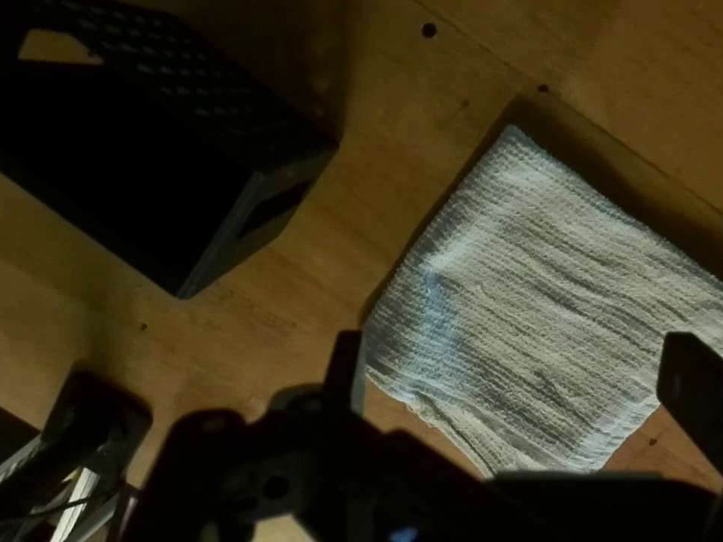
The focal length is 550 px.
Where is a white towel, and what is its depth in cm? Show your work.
Position in the image: (539, 292)
Edge pixels: (424, 233), (649, 415)
Size in pixels = sqrt((649 - 424)^2 + (415 - 233)^2) = 289 px
Actual size ≈ 20.2 cm
Depth = focal length * actual size / size in pixels = 550 * 20.2 / 289 = 38.4 cm
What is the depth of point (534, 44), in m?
0.331
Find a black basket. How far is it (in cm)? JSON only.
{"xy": [67, 125], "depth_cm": 30.1}
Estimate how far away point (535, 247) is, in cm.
35.9
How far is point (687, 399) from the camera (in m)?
0.136
